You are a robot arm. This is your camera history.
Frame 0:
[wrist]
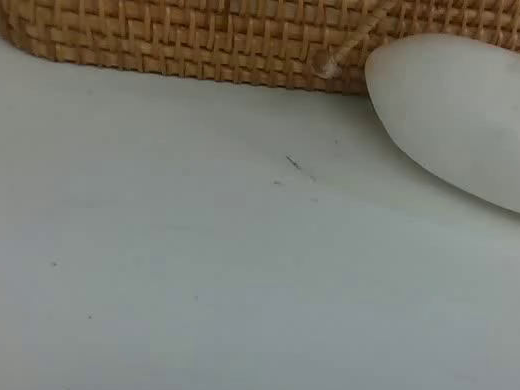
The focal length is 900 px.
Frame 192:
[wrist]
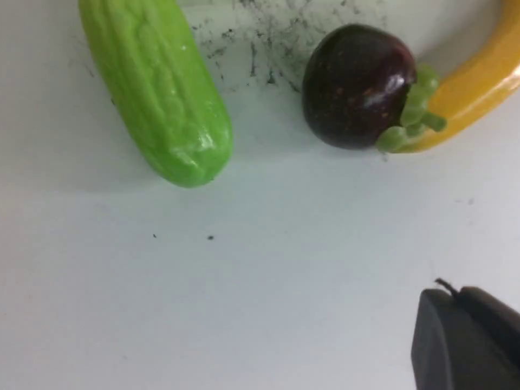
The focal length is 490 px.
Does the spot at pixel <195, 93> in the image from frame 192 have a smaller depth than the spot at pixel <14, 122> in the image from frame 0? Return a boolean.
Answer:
True
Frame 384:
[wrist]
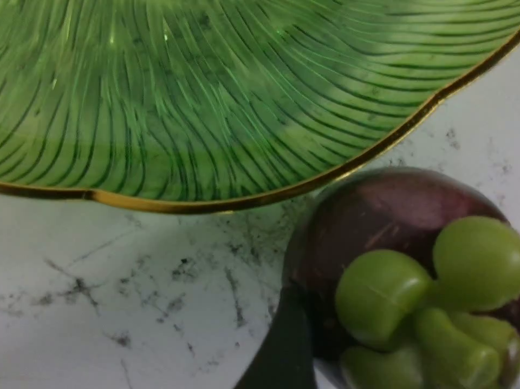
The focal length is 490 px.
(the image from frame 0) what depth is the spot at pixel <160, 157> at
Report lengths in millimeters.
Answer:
295
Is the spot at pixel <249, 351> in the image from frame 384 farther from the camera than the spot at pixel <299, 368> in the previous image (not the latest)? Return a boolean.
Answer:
False
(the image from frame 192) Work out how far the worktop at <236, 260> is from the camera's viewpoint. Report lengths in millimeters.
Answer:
269
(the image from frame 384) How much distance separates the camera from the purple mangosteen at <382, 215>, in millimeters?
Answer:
107
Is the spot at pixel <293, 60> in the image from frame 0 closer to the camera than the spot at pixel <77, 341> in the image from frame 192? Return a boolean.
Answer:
False
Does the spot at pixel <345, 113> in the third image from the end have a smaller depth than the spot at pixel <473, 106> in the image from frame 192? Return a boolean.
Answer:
False
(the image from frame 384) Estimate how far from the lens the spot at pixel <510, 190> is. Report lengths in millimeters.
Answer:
158
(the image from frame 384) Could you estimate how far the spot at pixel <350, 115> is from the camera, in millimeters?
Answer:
146
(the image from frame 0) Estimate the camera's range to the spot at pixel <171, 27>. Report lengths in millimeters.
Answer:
313
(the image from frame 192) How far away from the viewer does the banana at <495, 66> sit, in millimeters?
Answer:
280
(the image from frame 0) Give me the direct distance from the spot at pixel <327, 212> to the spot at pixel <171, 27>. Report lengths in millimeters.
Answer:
83
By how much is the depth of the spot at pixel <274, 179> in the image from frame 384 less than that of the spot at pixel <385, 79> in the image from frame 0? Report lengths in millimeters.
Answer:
161
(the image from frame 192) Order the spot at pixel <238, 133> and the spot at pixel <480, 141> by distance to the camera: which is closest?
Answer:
spot at pixel <238, 133>
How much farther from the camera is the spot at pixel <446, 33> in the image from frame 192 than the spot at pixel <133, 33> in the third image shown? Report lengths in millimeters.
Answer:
158
